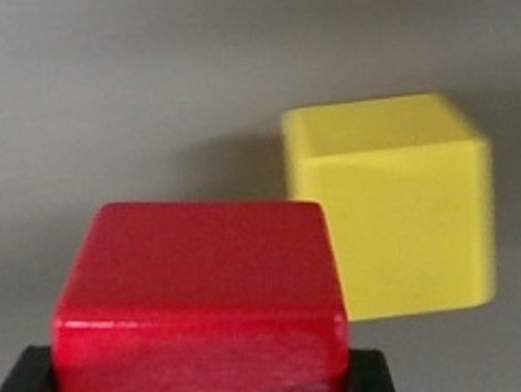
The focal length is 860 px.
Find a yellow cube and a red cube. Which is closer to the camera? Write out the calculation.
Yellow cube: pixel (392, 205), depth ≈ 22.4 cm
Red cube: pixel (201, 382), depth ≈ 14.5 cm
Compare the depths: 14.5 < 22.4
Answer: red cube
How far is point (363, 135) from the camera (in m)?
0.233
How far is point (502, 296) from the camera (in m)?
0.285
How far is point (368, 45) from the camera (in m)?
0.261
